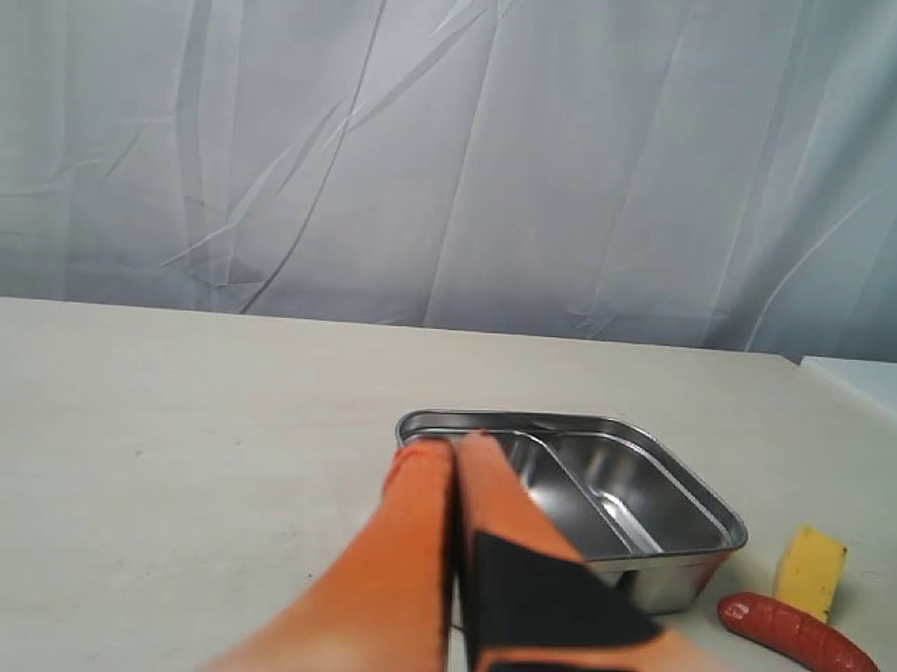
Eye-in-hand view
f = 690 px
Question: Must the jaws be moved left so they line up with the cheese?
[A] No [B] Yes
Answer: A

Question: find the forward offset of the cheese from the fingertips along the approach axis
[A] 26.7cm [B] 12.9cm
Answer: A

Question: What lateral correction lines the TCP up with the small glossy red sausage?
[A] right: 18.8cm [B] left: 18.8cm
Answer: A

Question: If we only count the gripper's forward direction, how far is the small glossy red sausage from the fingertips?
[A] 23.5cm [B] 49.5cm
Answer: A

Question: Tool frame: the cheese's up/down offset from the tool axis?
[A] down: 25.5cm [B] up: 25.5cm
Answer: A

